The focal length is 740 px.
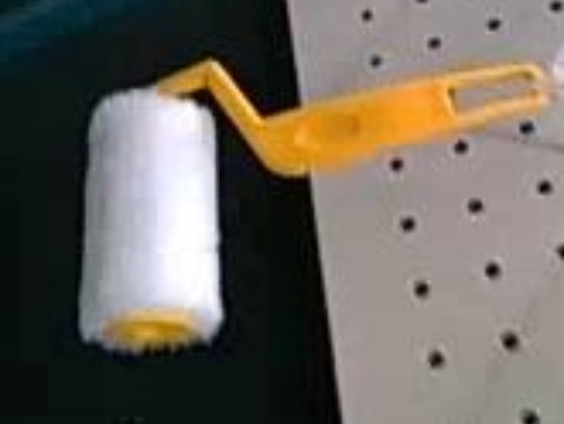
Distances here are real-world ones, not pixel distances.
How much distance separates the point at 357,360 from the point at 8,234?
213 mm

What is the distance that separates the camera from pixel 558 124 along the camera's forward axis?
296 mm

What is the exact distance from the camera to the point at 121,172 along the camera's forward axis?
0.248m

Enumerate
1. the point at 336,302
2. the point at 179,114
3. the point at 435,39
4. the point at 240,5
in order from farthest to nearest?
the point at 240,5, the point at 435,39, the point at 336,302, the point at 179,114

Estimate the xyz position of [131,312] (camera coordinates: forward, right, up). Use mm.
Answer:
(233, -44, -30)

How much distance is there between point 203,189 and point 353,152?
2.13 inches

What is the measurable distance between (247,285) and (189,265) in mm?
109

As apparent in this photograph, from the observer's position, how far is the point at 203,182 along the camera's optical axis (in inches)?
10.02

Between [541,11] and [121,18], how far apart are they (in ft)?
0.811

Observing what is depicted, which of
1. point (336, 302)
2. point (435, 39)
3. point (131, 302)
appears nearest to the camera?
point (131, 302)

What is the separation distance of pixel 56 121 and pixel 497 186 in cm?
25.6

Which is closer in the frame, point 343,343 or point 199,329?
point 199,329

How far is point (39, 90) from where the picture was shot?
447 mm

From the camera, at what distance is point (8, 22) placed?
285mm

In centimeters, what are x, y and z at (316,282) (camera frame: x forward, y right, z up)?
(33.3, 1.6, -3.1)

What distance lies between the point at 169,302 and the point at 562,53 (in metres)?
0.195

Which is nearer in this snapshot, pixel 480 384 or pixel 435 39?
pixel 480 384

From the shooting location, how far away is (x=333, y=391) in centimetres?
31.2

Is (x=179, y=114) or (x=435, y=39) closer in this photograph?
(x=179, y=114)

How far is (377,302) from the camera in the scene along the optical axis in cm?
29.7

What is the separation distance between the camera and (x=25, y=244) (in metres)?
0.404

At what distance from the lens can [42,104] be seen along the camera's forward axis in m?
0.442

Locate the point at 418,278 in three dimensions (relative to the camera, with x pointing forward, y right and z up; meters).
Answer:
(0.294, 0.055, -0.027)
